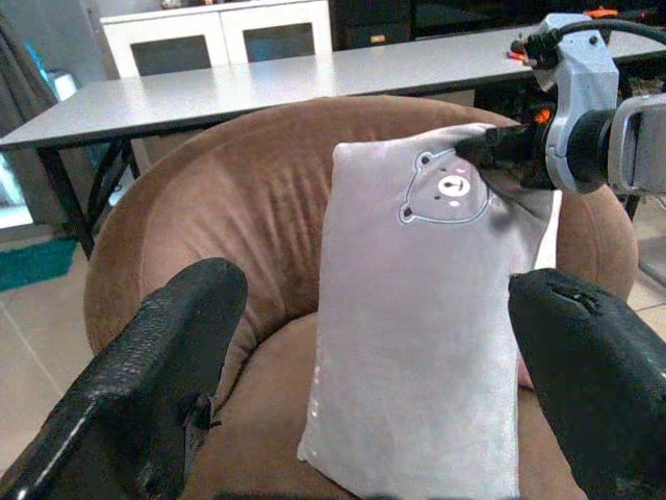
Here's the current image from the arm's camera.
From the viewpoint of this photo, the spot at pixel (x=579, y=18) is 28.7 cm away.
The spot at pixel (x=607, y=258) lies at roughly 67.3 cm from the camera.
Relative to the camera, the spot at pixel (x=188, y=285) sits at a depth of 7.8 cm.
Weighing the spot at pixel (x=427, y=306) against the spot at pixel (x=592, y=429) for camera distance, the nearer is the spot at pixel (x=592, y=429).
The camera sees the spot at pixel (x=398, y=455) at a depth of 43.2 cm.
